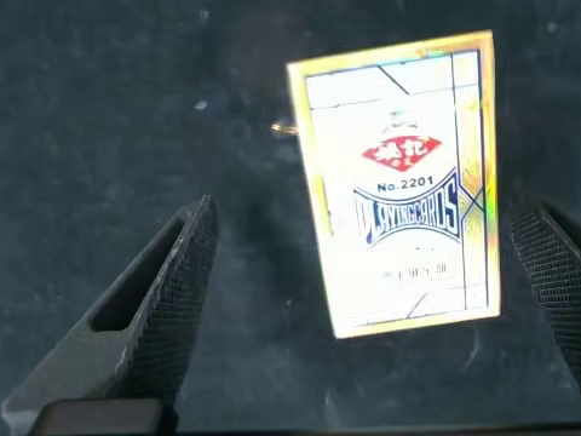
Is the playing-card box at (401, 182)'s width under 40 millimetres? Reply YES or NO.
NO
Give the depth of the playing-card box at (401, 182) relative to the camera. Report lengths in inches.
5.0 inches
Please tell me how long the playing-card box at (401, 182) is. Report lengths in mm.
96 millimetres
